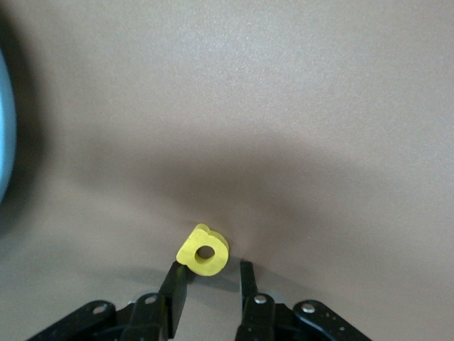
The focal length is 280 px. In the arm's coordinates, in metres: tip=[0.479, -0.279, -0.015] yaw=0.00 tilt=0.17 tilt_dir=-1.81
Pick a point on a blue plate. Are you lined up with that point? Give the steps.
Blue plate: pixel (7, 99)
Spot straight below the gripper: (211, 277)
Error right in the picture ≈ -0.080 m
Error up in the picture ≈ 0.105 m
Picture right, in the arm's axes = (cos(yaw), sin(yaw)) = (cos(0.00), sin(0.00)) = (1.000, 0.000)
Picture up, in the arm's axes = (-sin(yaw), cos(yaw)) = (0.000, 1.000)
Move = error right × picture right + error up × picture up = -0.080 × (1.000, 0.000) + 0.105 × (0.000, 1.000) = (-0.080, 0.105) m
New position = tip + move = (0.479, -0.279) + (-0.080, 0.105) = (0.399, -0.174) m
Length of the move = √((-0.080)² + 0.105²) = 0.132 m
Lined up (within 0.02 m)? 0.132 ≥ 0.02, so no
